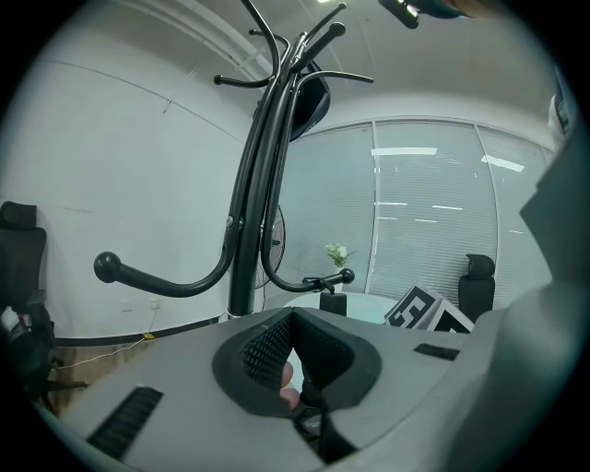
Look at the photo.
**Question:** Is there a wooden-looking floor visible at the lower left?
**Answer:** Yes, there is.

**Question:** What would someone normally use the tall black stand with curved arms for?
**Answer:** It is normally used for hanging up coats, hats and bags.

**Question:** Distance to the spot at pixel [245, 115] exceeds distance to the spot at pixel [209, 158] by how much, in meters?
**Answer:** The gap is 0.239 metres.

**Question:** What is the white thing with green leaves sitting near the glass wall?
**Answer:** A bunch of flowers

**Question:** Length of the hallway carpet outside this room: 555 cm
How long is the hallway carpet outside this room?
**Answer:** The hallway carpet is 555 cm long.

**Question:** What's the depth of the spot at pixel [335, 131] in this frame, in meters?
**Answer:** It's 1.369 metres away.

**Question:** the depth at the coat rack at pixel [253, 184], in meters?
**Answer:** The camera is 0.156 metres from the coat rack at pixel [253, 184].

**Question:** I'd like to know which is nearer the camera: the spot at pixel [202, 281] or the spot at pixel [196, 136].
**Answer:** The spot at pixel [202, 281] is closest.

